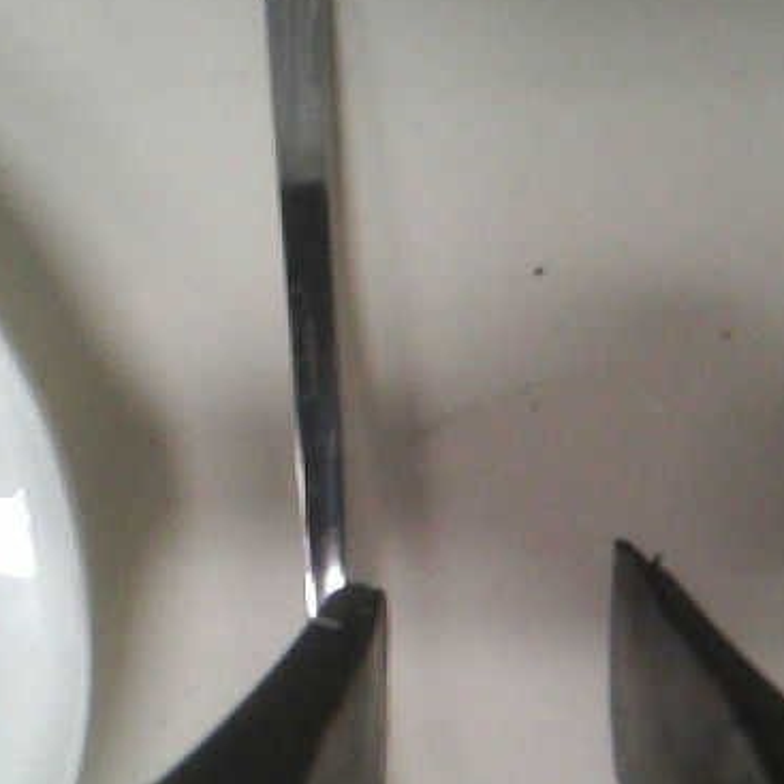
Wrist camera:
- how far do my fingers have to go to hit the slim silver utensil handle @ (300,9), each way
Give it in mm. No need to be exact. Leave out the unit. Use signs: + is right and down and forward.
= -31, -66, 69
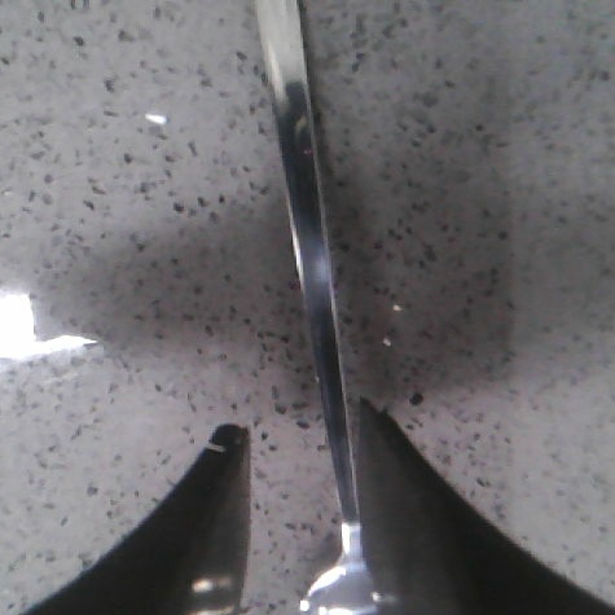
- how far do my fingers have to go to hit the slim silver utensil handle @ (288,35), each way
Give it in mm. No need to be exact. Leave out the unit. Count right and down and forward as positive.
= -5, -75, 48
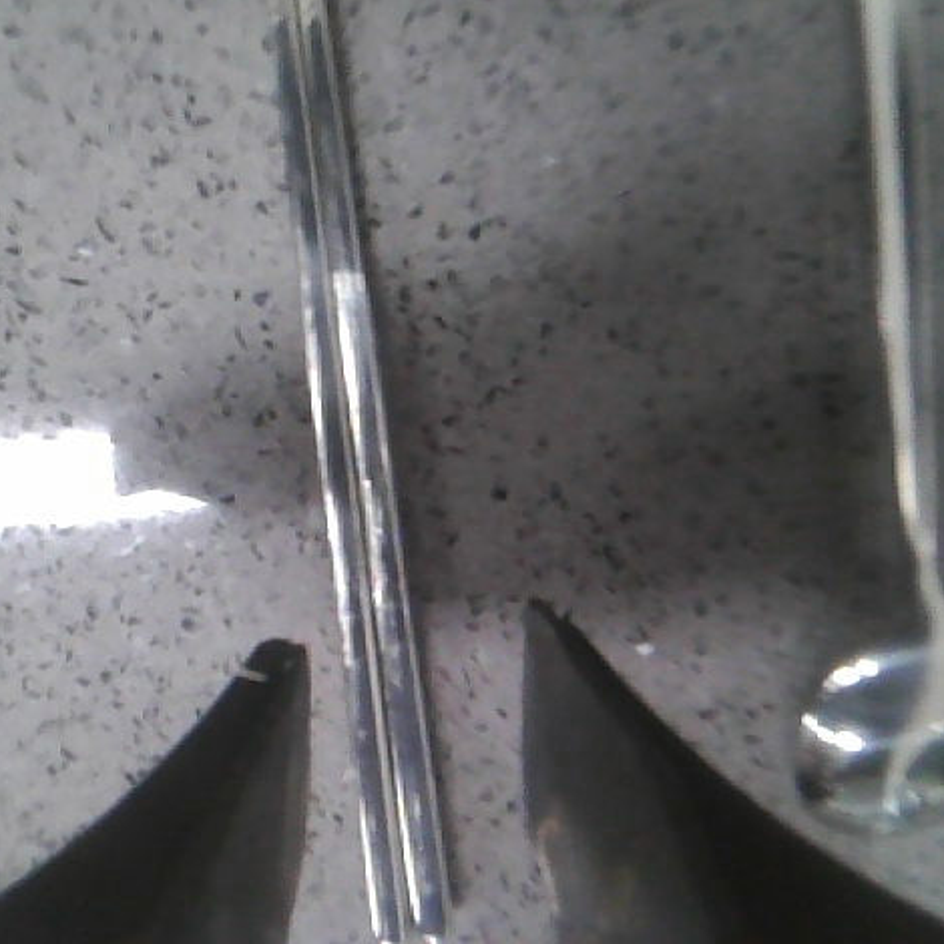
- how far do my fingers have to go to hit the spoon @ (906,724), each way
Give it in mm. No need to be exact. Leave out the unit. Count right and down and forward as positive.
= 81, 33, 43
